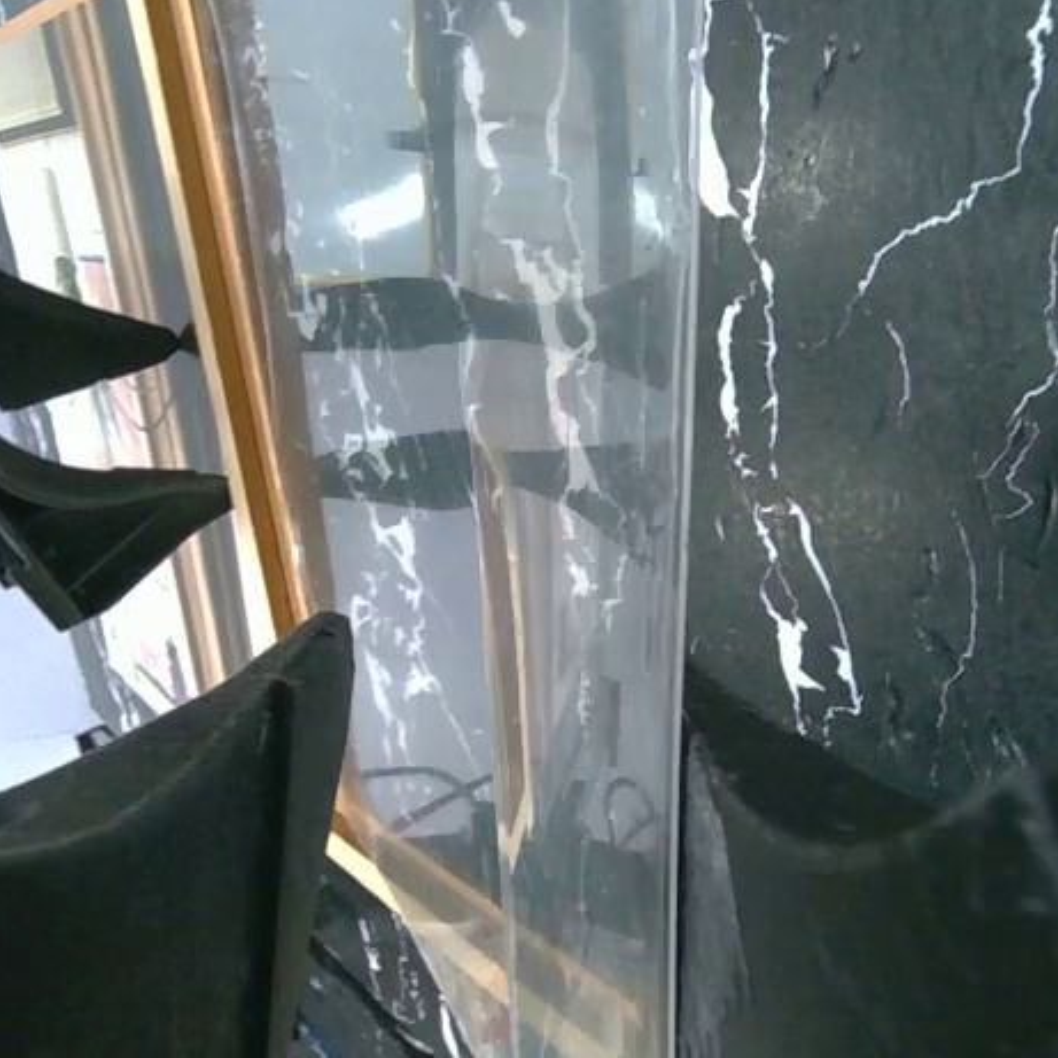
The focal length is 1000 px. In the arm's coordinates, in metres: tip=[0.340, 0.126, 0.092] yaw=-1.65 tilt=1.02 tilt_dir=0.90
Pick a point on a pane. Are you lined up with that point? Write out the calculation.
Pane: at (462, 99)
Where the gripper would land if lowered straight down: (805, 516)
Error right in the picture: about -0.108 m
Error up in the picture: about 0.076 m
Picture right, in the arm's axes = (cos(yaw), sin(yaw)) = (cos(-1.65), sin(-1.65)) = (-0.079, -0.997)
Picture up, in the arm's axes = (-sin(yaw), cos(yaw)) = (0.997, -0.079)
Move = error right * picture right + error up * picture up = -0.108 * (-0.079, -0.997) + 0.076 * (0.997, -0.079) = (0.084, 0.102) m
New position = tip + move = (0.340, 0.126) + (0.084, 0.102) = (0.424, 0.228) m
Length of the move = sqrt(0.084^2 + 0.102^2) = 0.132 m
Lined up (within 0.02 m)? 0.132 >= 0.02, so no
